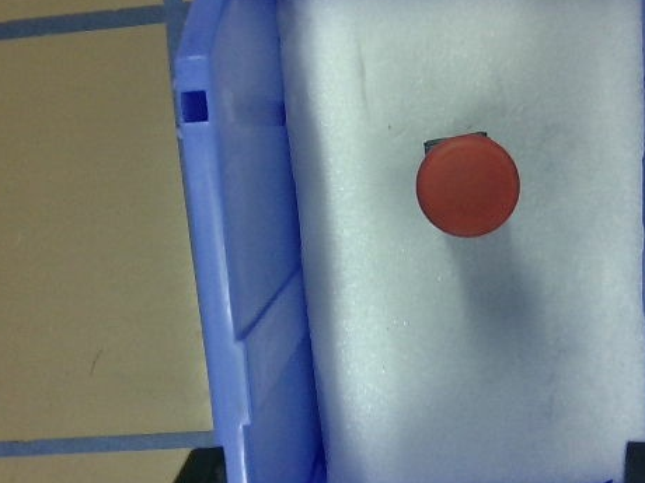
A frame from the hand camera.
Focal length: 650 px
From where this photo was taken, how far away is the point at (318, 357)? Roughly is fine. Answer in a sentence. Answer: I'd estimate 0.34m.
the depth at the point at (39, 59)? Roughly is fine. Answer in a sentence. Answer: The depth is 0.36m.
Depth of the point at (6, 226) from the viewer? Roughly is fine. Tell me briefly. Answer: Approximately 0.38m.
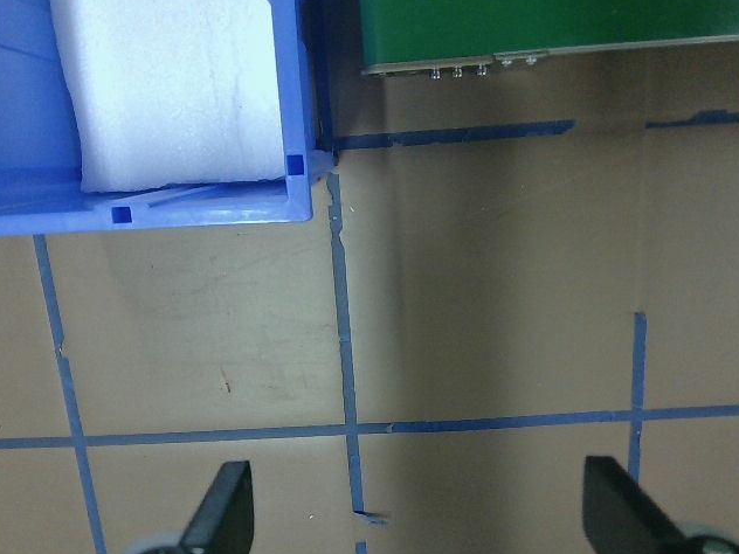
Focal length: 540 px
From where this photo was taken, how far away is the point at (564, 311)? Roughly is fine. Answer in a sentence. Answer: I'd estimate 0.44m.
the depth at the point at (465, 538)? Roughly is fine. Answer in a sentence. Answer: The depth is 0.49m.
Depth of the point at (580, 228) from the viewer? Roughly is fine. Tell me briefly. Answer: Approximately 0.42m.
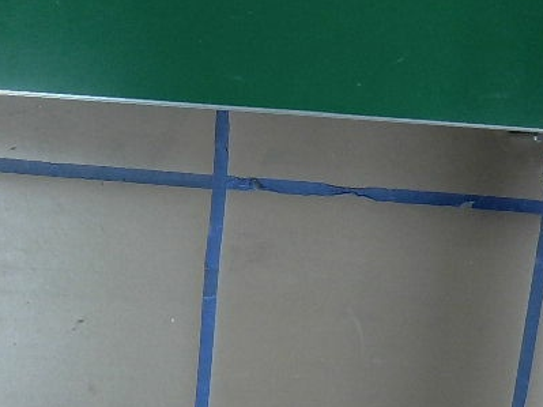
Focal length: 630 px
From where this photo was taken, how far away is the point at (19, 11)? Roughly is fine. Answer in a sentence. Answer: I'd estimate 0.37m.
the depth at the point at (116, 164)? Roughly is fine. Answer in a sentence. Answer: The depth is 0.45m.
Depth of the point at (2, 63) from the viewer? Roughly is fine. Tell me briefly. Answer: Approximately 0.37m.
